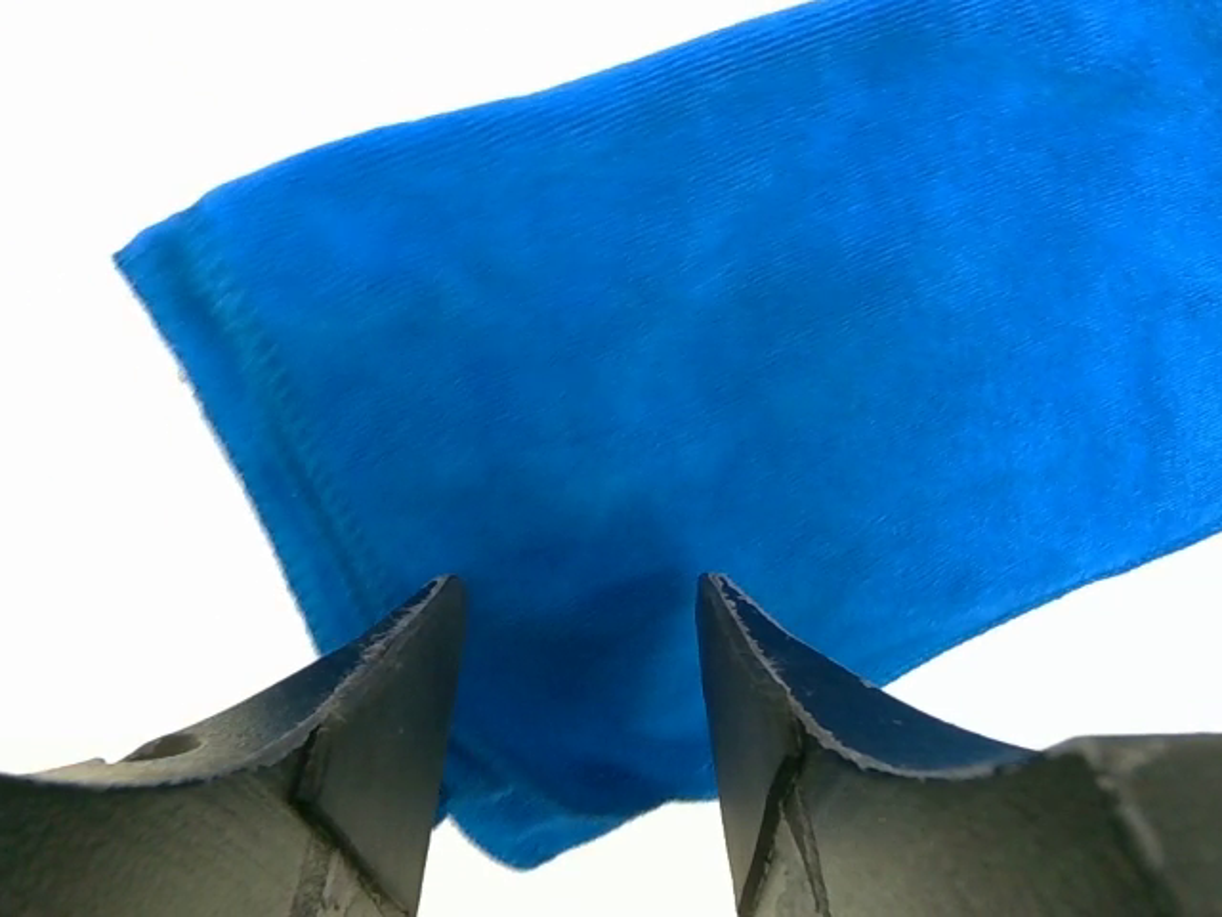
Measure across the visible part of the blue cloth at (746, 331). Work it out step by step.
Actual span ~ 15.3 cm
Endpoints: (641, 62), (883, 681)
Apparent span = sqrt((883 - 641)**2 + (681 - 62)**2) = 665 px
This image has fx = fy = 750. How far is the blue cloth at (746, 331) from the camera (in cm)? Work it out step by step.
Distance = focal length * actual span / apparent span = 750 * 15.3 / 665 = 17.3 cm
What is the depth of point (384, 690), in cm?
9.4
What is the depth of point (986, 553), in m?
0.185
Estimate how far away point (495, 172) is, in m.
0.146
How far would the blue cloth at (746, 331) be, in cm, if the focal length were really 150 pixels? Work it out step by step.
Distance = focal length * actual span / apparent span = 150 * 15.3 / 665 = 3.5 cm
